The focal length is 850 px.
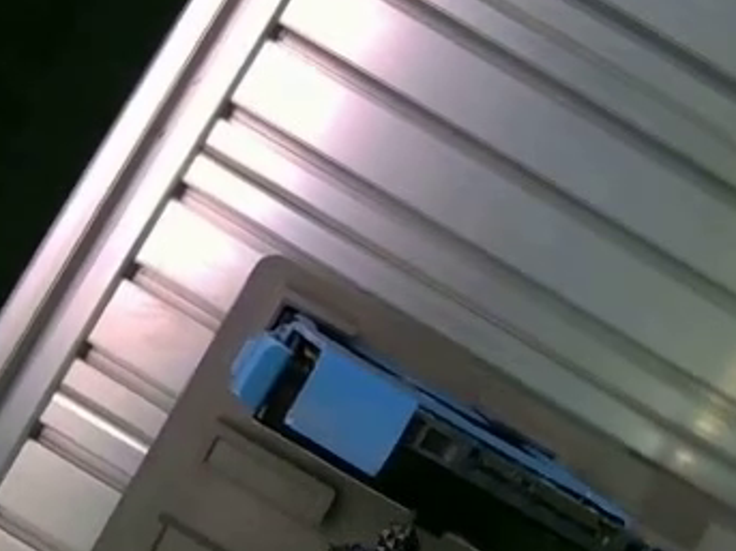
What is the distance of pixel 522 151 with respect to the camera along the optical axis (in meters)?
0.366

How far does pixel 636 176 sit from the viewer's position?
0.368m

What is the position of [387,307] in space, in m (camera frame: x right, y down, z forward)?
(0.008, 0.013, 0.362)

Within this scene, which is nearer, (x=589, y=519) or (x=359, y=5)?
(x=589, y=519)

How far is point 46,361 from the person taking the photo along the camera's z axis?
1.166ft

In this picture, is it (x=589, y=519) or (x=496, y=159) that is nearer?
(x=589, y=519)

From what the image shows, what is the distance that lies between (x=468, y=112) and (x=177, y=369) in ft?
0.544

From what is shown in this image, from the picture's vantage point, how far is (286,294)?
0.351 meters

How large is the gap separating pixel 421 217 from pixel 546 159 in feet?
0.192

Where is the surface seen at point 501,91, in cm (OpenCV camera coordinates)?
(5.6, -7.9, 36.5)

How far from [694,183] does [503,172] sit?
0.082m

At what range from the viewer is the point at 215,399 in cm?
35.1

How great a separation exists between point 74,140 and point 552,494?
107.8 centimetres

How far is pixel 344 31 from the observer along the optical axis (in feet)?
1.188

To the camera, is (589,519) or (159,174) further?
(159,174)

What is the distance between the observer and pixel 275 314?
0.321 meters

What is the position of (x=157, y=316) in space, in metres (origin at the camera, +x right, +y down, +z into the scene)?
(-0.090, 0.017, 0.358)

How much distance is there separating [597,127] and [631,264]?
6.0cm

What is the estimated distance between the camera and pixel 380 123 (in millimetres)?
363

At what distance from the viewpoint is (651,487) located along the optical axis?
365mm

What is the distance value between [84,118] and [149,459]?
913 millimetres
